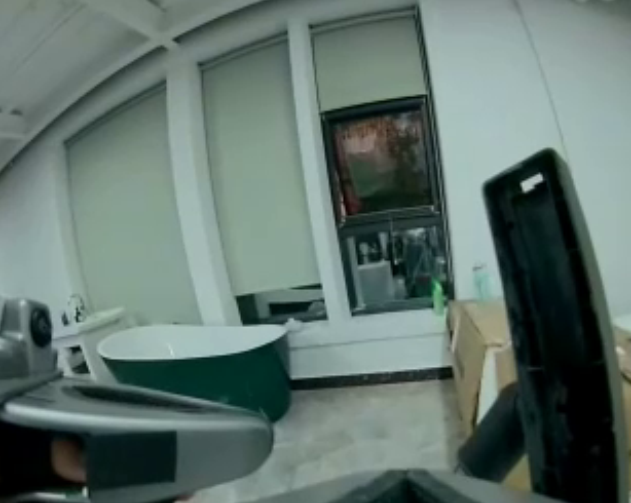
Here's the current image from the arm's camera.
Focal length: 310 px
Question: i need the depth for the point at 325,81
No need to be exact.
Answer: around 211 centimetres

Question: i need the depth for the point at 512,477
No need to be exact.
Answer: around 63 centimetres

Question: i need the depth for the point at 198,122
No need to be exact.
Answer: around 238 centimetres

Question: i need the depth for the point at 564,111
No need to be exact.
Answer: around 144 centimetres

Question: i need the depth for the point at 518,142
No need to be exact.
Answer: around 155 centimetres

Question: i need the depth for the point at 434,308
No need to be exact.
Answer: around 187 centimetres

